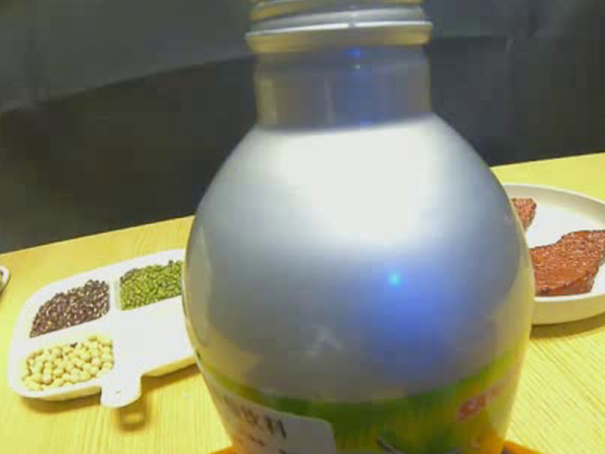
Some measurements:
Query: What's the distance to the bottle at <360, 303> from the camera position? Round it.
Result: 6 centimetres
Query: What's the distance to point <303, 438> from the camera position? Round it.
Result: 7 centimetres
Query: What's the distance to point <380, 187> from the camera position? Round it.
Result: 7 centimetres
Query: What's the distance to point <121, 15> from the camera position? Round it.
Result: 46 centimetres
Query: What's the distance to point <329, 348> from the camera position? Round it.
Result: 6 centimetres
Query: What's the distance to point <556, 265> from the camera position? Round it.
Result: 28 centimetres
